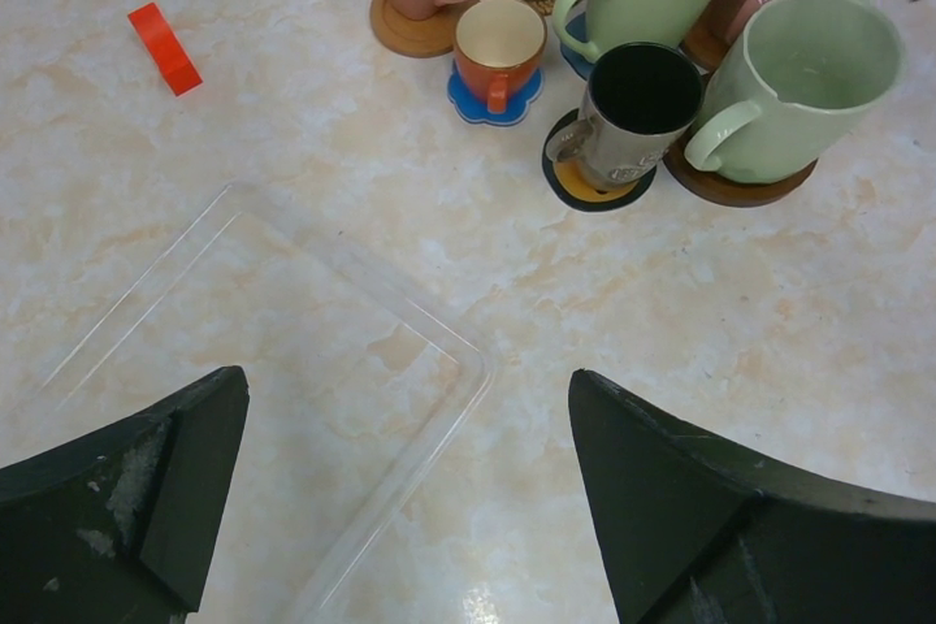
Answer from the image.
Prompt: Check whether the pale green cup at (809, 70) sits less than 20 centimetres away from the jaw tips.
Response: nope

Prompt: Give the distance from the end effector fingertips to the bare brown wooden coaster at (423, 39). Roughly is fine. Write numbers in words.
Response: thirty-nine centimetres

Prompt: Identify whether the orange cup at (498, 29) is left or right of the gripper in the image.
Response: right

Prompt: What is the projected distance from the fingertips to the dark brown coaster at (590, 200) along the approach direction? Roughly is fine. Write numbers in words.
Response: twenty-four centimetres

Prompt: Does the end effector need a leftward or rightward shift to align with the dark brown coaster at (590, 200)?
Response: right

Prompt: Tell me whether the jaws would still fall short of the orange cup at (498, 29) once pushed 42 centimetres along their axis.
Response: nope

